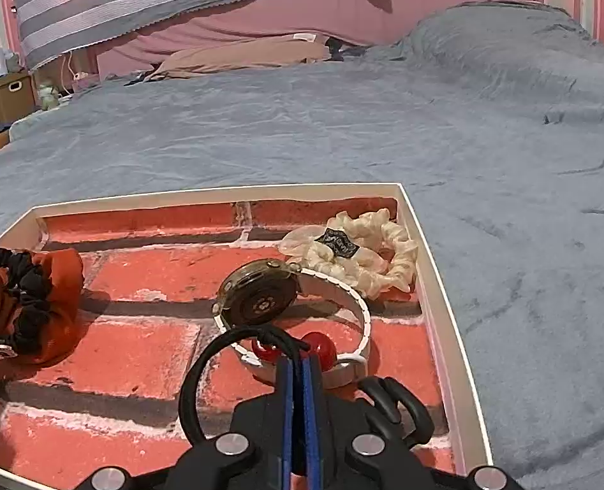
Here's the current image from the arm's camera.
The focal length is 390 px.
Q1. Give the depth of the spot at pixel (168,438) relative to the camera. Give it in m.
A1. 0.154 m.

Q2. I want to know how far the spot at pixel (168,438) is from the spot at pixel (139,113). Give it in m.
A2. 0.791 m.

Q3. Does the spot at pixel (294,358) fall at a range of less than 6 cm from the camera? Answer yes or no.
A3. No.

